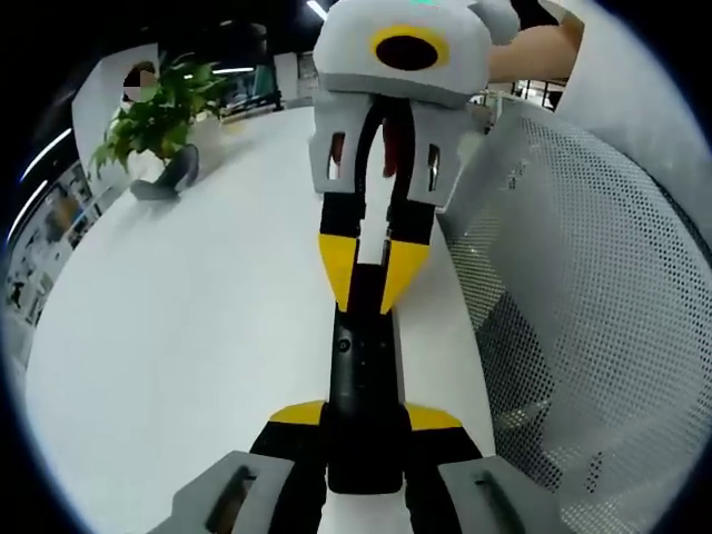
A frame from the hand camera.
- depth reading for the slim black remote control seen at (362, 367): 11.8 centimetres
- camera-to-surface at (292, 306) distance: 17.0 centimetres
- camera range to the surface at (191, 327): 15.4 centimetres
